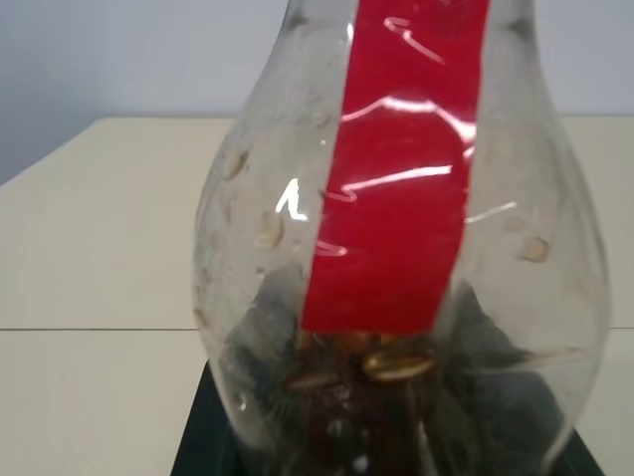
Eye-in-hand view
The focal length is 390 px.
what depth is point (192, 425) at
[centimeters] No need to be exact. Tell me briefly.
Point (192, 425) is at a depth of 6 centimeters.
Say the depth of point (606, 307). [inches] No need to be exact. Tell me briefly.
Along the camera's viewing axis, point (606, 307) is 7 inches out.
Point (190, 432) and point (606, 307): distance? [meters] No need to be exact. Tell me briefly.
A straight line from point (190, 432) to point (606, 307) would be 0.20 meters long.
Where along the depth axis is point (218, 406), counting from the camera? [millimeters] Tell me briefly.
Seen from the camera, point (218, 406) lies at a depth of 61 millimeters.
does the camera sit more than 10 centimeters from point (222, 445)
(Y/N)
N
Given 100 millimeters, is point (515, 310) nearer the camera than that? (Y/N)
N
